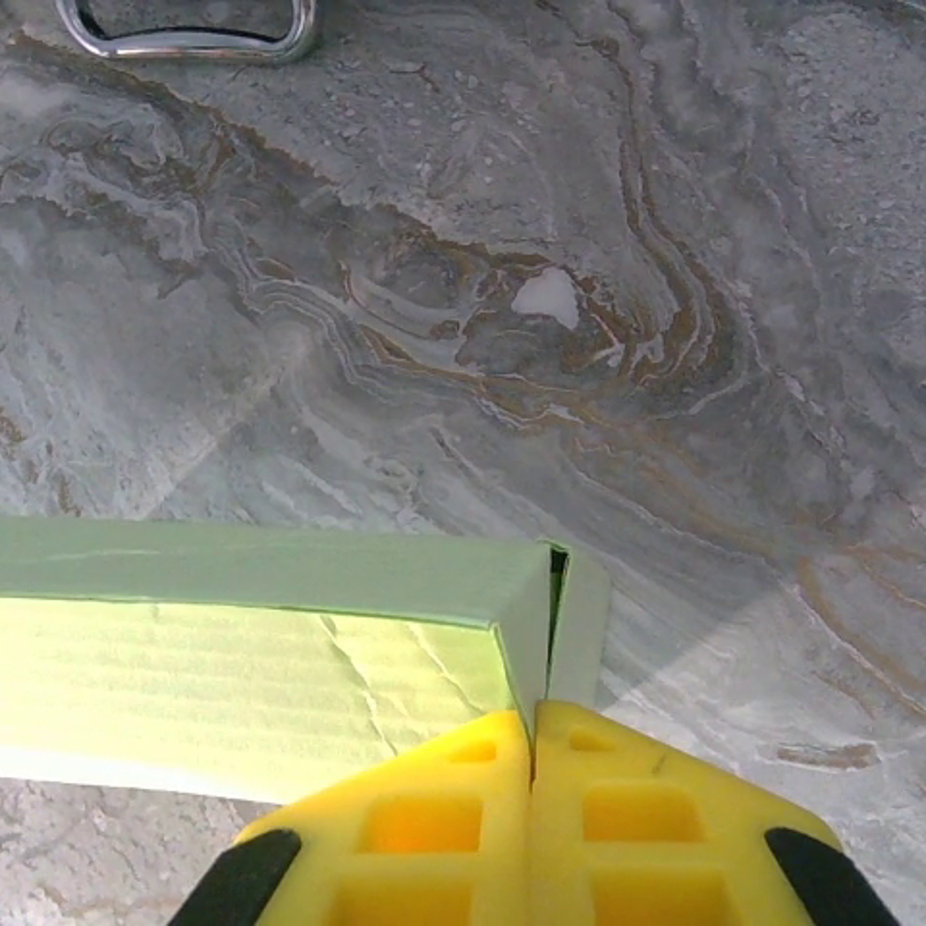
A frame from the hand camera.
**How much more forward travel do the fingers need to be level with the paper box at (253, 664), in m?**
Approx. 0.008 m.

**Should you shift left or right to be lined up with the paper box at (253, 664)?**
It's left for the paper box at (253, 664).

